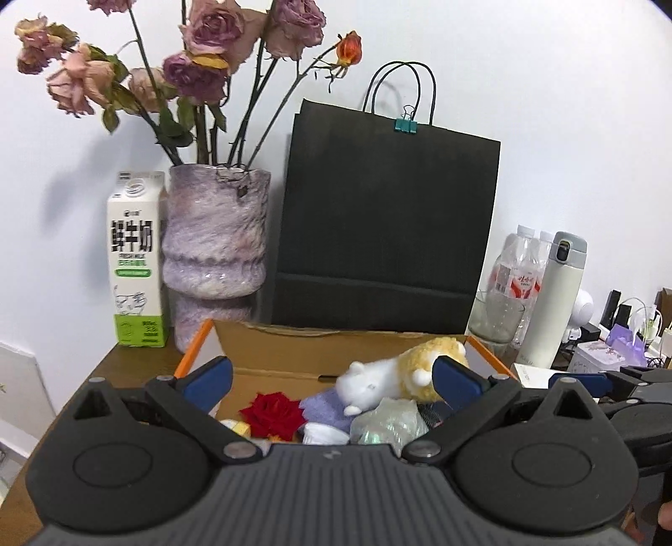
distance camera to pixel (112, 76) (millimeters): 195
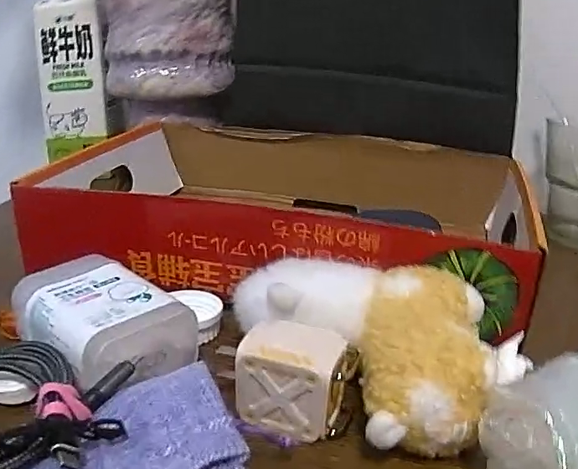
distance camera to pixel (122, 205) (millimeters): 364
